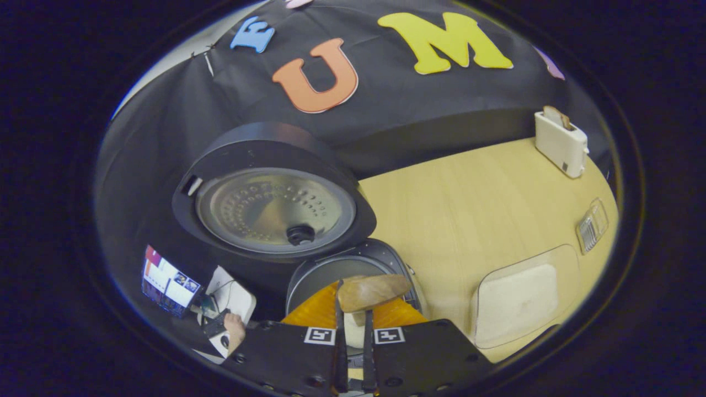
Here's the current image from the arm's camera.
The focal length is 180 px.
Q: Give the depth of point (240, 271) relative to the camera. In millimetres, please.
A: I'd say 909mm.
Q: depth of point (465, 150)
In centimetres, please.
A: The camera is 53.3cm from point (465, 150).
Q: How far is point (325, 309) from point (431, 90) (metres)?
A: ~0.631m
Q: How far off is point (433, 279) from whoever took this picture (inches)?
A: About 13.3in.
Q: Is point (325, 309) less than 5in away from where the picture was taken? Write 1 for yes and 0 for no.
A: 1
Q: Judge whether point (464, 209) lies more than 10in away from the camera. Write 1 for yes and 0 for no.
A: 1
